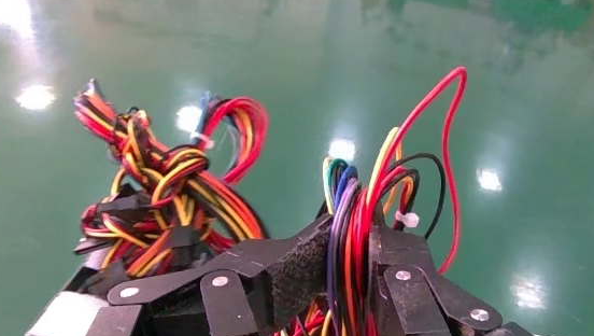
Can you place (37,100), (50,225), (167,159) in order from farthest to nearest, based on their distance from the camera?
(37,100) > (50,225) > (167,159)

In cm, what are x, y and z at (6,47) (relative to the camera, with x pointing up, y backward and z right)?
(55.4, -231.3, -135.1)

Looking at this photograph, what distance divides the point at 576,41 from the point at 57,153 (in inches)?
122.36

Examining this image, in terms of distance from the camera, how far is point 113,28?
8.462 ft

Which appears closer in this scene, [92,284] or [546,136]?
[92,284]

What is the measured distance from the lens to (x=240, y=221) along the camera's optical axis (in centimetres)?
24.5

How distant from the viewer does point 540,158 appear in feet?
6.72

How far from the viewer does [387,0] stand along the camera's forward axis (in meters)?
3.29

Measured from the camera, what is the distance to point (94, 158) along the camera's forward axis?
1.79 metres

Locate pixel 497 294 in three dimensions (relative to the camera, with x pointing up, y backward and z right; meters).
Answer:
(-0.414, -1.470, 0.657)

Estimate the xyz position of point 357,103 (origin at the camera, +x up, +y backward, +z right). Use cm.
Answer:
(30.2, -226.5, 29.3)

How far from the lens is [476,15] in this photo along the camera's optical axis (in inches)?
126.55

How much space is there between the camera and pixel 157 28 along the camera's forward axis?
2638 millimetres

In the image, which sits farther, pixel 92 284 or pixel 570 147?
pixel 570 147

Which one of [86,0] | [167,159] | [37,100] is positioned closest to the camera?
[167,159]

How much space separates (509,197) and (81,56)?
204.4 centimetres

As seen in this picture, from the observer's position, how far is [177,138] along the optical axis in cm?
194.2

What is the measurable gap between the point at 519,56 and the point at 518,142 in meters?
0.94

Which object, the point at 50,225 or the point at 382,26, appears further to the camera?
the point at 382,26

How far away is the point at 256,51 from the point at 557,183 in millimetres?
1611

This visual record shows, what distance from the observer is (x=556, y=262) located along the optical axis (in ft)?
5.24

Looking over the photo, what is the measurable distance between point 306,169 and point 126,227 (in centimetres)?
165.4

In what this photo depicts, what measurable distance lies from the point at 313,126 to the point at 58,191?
1033 millimetres
